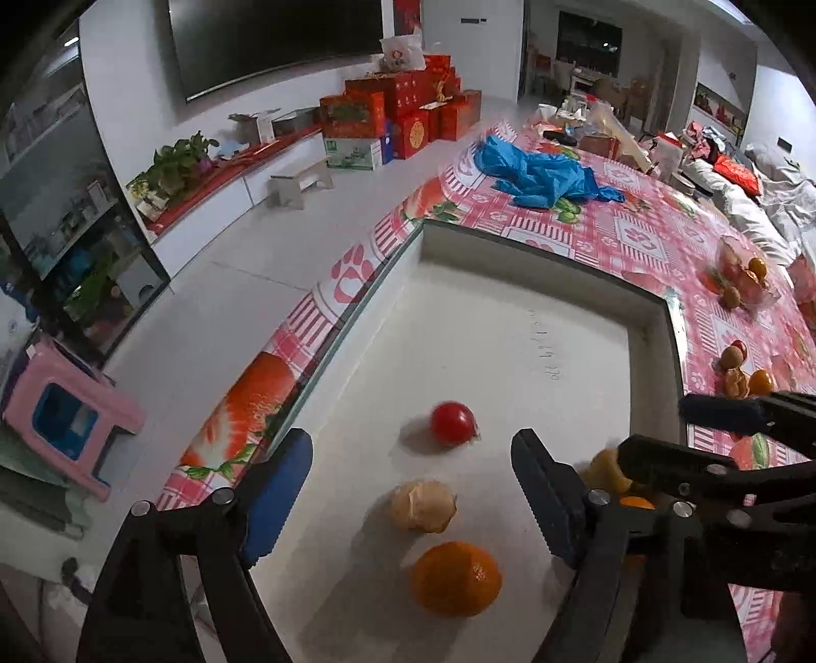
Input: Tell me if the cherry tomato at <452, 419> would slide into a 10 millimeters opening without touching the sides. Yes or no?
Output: no
